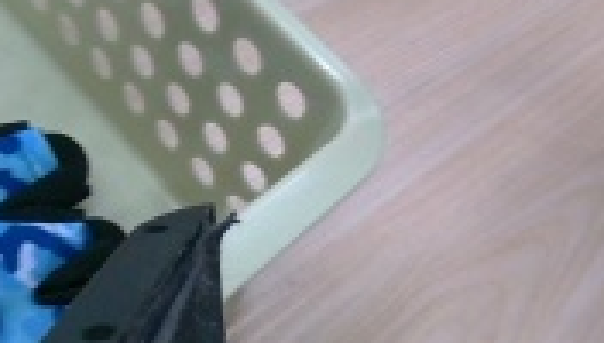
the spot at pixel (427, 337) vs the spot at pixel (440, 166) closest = The spot at pixel (427, 337).
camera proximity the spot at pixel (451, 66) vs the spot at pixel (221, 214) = The spot at pixel (221, 214).
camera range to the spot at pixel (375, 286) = 233mm.
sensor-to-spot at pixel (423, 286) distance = 239mm.
